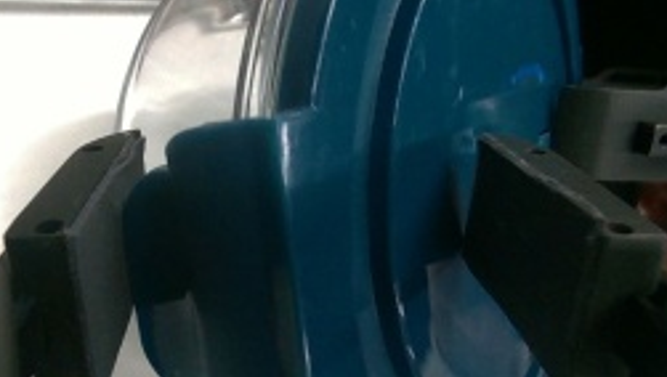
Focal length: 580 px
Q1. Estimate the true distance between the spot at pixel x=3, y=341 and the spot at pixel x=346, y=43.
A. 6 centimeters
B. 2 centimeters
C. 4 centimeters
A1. A.

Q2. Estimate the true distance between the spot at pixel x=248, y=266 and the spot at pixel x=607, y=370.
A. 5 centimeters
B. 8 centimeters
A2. A.

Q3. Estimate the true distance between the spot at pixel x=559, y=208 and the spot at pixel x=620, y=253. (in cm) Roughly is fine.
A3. 1 centimeter

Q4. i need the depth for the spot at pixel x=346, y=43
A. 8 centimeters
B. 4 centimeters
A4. A.

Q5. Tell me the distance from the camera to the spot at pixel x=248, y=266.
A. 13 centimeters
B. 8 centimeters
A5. B.

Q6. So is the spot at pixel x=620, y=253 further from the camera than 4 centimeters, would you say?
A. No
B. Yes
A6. B.

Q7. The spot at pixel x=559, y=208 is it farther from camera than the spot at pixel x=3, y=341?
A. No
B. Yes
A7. B.

